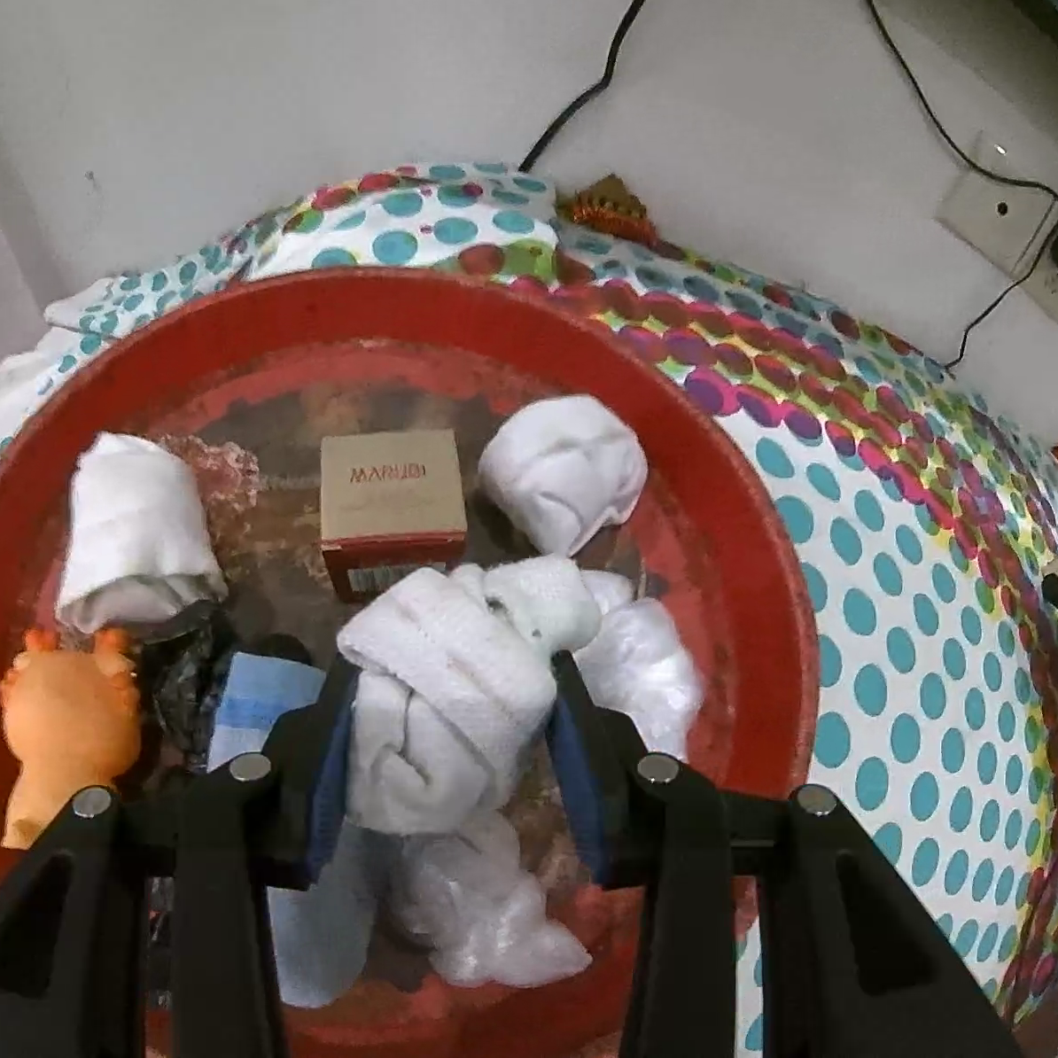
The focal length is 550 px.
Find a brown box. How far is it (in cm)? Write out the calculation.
Location: (392, 494)
Edges: (321, 520), (465, 509)
Size in pixels = √((465 - 321)² + (520 - 509)²) = 144 px
Real size ≈ 4.4 cm
Distance = focal length · real size / size in pixels = 550 · 4.4 / 144 = 16.8 cm
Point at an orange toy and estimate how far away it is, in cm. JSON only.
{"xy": [63, 730], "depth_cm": 12.3}
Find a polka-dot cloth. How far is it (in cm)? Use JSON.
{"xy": [905, 615], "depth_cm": 20.2}
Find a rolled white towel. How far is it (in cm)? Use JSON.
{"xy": [452, 677], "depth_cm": 10.1}
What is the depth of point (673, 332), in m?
0.278
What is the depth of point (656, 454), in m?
0.220
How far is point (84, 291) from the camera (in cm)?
49.3
